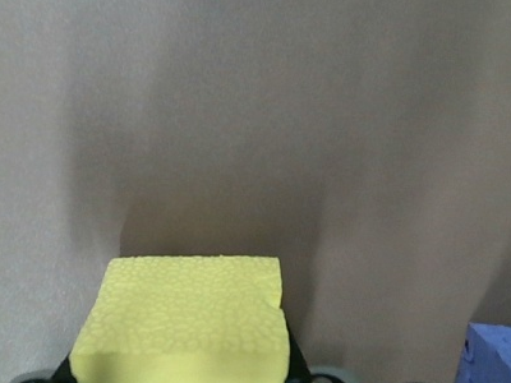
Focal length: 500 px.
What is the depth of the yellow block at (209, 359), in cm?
12.2
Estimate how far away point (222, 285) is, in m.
0.151
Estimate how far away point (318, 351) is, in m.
0.197
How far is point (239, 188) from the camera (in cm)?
18.3
